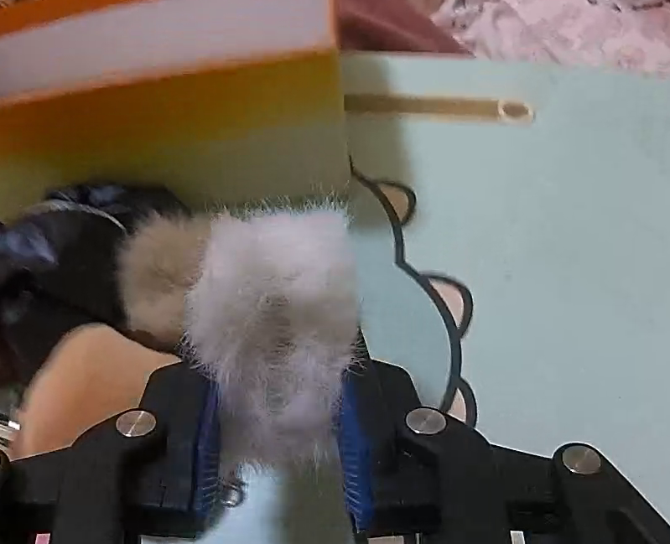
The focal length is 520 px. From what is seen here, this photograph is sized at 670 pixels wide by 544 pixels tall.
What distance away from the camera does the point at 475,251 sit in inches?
7.08

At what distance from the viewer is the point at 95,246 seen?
0.469 ft

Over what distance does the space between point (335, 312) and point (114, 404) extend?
61 millimetres

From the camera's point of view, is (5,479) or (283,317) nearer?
(5,479)

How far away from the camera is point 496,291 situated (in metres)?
0.169

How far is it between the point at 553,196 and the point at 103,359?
170 millimetres

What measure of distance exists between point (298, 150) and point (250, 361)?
0.096 metres

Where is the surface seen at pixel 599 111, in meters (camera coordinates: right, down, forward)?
(0.130, -0.072, 0.217)

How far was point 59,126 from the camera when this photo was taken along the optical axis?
0.153m

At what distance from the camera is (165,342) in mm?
135

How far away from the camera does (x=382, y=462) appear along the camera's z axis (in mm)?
74

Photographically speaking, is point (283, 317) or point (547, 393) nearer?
point (283, 317)

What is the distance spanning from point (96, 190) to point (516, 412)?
0.155 metres

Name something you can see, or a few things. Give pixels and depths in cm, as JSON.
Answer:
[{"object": "white fluffy pompom", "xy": [277, 303], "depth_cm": 10.7}, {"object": "beige fur pompom", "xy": [160, 261], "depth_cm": 14.6}]

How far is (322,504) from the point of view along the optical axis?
13.0 centimetres

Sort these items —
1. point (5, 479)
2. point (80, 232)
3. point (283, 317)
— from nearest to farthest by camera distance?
point (5, 479) → point (283, 317) → point (80, 232)

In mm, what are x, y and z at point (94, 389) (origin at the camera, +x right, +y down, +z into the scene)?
(-60, 32, 118)

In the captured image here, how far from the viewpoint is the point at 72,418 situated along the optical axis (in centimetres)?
11.4
